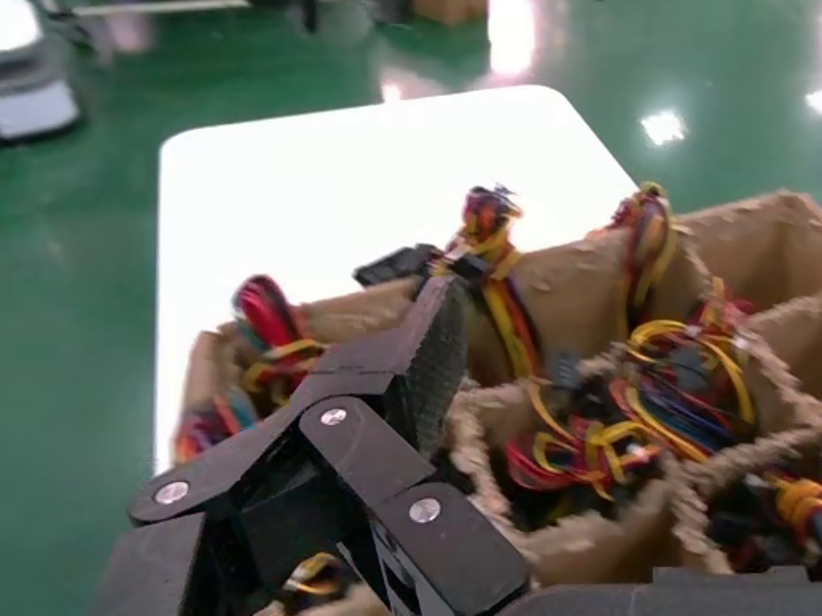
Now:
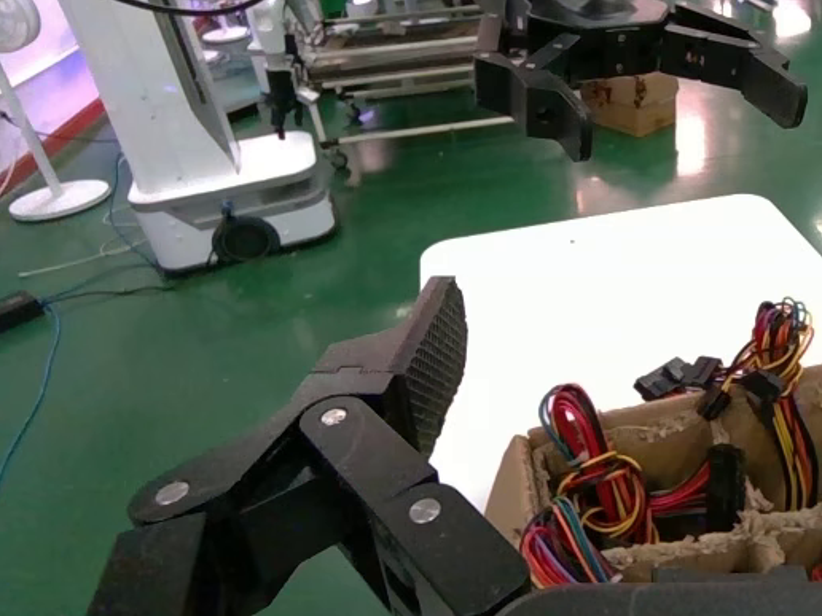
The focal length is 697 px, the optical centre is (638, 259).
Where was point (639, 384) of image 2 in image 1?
[360, 275]
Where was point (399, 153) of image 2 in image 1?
[164, 31]
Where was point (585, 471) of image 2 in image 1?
[280, 363]
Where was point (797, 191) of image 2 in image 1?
[618, 89]
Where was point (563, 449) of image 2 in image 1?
[256, 342]
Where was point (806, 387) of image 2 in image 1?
[526, 271]
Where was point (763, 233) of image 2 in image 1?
[547, 125]
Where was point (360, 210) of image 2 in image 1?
[112, 98]
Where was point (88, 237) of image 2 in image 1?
out of view
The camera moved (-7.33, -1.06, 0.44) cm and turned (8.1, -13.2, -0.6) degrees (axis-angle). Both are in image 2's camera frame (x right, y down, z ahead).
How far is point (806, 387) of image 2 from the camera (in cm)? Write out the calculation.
In image 1: (526, 271)
Lens distortion: small
Without the rotation = (526, 271) rotated by (-8.1, 13.2, 0.6) degrees = (687, 370)
Disparity in x = 687 − 806 = -119 px
Pixels from centre = 687 − 638 = 49 px
Depth = (focal length × move right − pixels from centre × move ahead) / disparity = (697 × (-7.33) − 49 × 0.44) / (-119) = (-5109.01 − 21.56) / (-119) = -5130.57 / (-119) = 43.1 cm
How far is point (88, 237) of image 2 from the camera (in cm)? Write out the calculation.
In image 1: out of view, so can't triangulate
Depth ≈ 203.0 cm
